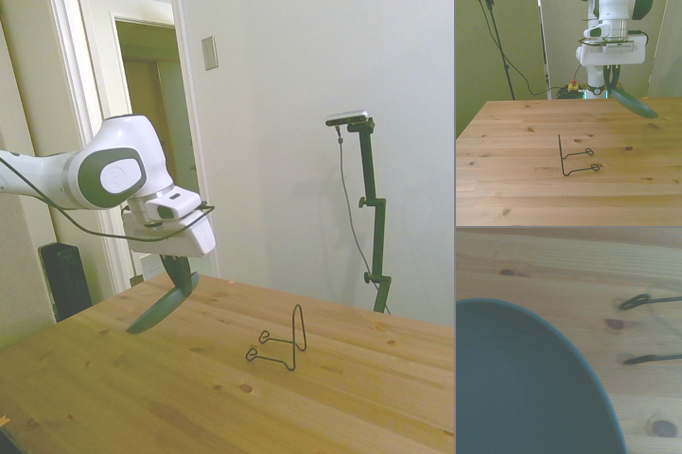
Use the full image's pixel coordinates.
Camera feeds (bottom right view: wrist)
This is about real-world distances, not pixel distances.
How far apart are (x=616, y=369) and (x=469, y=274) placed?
21.8 centimetres

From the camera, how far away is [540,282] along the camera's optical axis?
36.7cm

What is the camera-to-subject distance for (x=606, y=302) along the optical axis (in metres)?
0.366

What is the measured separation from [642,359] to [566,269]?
150mm

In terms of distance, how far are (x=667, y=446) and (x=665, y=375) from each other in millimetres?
80

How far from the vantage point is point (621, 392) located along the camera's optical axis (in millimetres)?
335

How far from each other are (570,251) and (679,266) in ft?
0.475

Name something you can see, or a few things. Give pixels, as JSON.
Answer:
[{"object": "plate", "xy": [501, 383]}, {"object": "thin black wire stand", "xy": [671, 300]}]

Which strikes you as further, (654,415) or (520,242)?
(520,242)

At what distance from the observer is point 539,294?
0.363m

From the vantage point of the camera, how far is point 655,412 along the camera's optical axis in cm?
33.2

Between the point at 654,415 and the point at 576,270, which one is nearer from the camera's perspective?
the point at 654,415

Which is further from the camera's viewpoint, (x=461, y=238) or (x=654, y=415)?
(x=461, y=238)

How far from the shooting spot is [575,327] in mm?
360

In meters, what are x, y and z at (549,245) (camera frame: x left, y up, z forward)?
(0.026, 0.126, 0.380)

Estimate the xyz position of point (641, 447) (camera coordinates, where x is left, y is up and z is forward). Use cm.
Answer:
(-8.0, -11.8, 32.0)

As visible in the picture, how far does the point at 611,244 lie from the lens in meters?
0.386

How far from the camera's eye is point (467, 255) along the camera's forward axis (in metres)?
0.368
